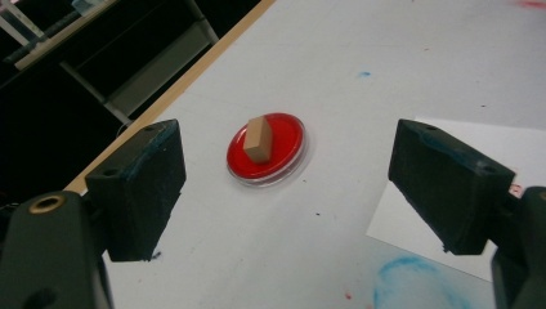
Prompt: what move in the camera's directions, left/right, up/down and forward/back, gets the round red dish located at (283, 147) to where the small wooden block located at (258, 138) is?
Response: left 2.2 cm, then up 0.7 cm, then back 1.5 cm

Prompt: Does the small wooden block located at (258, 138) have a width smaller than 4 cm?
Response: yes

